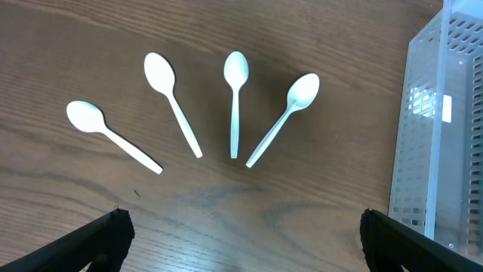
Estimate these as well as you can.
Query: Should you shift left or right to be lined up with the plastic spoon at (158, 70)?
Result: Left
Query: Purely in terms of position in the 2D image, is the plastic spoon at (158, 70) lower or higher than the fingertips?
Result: Higher
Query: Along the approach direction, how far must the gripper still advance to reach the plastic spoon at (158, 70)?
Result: Around 0.289 metres
